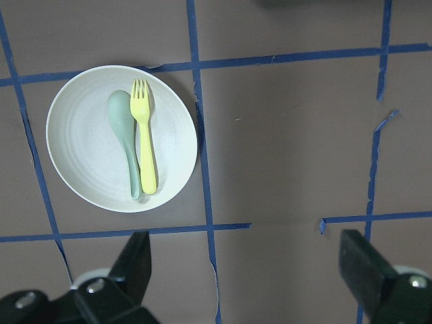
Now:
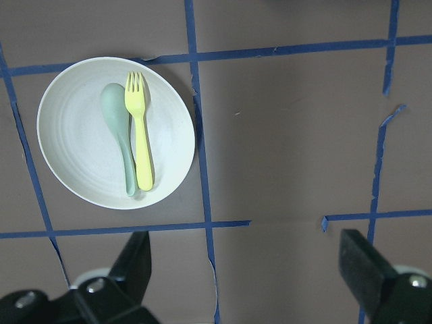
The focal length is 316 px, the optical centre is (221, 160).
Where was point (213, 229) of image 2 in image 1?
[215, 231]
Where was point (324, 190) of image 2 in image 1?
[322, 192]
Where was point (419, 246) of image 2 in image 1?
[415, 247]
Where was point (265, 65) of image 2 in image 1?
[264, 73]
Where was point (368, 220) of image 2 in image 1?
[364, 222]
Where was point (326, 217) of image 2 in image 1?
[323, 219]
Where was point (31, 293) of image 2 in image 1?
on the gripper
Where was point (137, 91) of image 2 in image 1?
[142, 98]
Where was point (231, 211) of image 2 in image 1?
[232, 214]
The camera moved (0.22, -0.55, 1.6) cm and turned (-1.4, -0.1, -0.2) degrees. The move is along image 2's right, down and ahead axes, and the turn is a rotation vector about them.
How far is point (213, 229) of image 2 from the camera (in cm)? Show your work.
Same point in image 1: (215, 231)
Lens distortion: small
With the camera's turn undone = (215, 231) rotated by (1.4, 0.1, 0.2) degrees = (215, 223)
Parallax in y = 223 - 229 = -6 px, too small to triangulate
Depth ≈ 46.9 cm
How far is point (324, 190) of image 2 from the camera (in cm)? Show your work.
Same point in image 1: (322, 192)
Lens distortion: small
With the camera's turn undone = (322, 192) rotated by (1.4, 0.1, 0.2) degrees = (322, 185)
Parallax in y = 185 - 190 = -5 px, too small to triangulate
Depth ≈ 44.4 cm
